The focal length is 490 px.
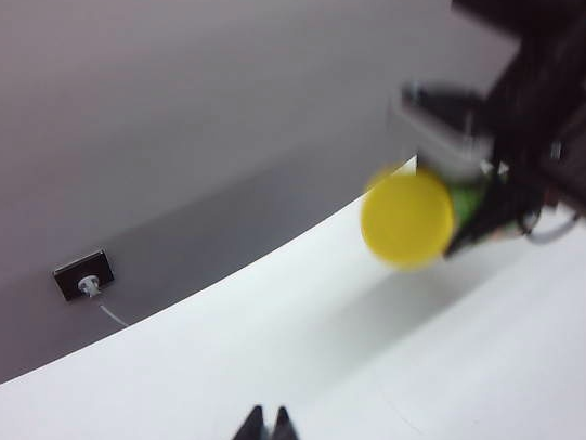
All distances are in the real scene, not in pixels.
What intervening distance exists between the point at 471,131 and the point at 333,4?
0.637m

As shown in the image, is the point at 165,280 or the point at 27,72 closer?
the point at 27,72

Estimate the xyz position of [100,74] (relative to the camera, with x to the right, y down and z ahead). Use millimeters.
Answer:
(-259, -196, 682)

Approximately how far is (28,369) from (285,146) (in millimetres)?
653

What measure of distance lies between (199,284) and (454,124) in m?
0.899

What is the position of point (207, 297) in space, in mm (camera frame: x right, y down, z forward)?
(-88, 80, 511)

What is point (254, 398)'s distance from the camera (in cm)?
44.2

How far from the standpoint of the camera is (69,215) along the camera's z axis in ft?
2.617

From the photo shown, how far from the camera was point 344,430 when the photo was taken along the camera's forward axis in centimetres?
42.2

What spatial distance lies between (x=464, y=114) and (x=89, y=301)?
83.8 cm

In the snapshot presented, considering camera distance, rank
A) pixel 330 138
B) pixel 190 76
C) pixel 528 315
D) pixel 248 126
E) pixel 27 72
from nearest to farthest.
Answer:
pixel 528 315 < pixel 27 72 < pixel 190 76 < pixel 248 126 < pixel 330 138

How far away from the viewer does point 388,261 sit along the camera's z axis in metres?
0.343

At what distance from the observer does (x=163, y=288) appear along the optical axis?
1.049 meters

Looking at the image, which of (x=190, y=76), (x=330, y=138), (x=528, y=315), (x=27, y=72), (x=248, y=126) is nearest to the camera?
(x=528, y=315)

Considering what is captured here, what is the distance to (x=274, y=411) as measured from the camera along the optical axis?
43.5cm

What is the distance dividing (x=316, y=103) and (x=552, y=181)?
691 millimetres

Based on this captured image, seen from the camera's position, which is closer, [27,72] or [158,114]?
[27,72]

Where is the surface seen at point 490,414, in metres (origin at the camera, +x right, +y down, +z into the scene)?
(0.176, 0.174, 0.430)

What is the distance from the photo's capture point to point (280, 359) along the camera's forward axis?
46.7cm

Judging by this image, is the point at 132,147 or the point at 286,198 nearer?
the point at 132,147

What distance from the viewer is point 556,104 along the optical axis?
31.0 centimetres

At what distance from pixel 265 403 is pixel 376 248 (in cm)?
19.0

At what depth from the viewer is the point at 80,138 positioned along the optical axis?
0.725 m
